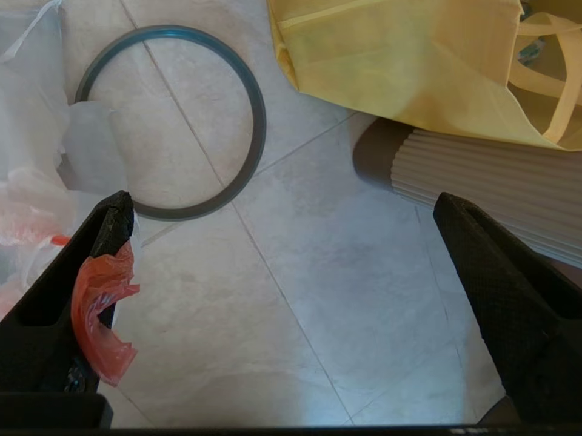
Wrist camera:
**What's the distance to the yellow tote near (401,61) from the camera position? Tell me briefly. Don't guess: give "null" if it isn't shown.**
Roughly 43.8 centimetres from the viewpoint.

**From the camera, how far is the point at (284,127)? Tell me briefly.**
I'd say 59.5 centimetres.

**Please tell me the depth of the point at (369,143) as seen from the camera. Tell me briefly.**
I'd say 63.3 centimetres.

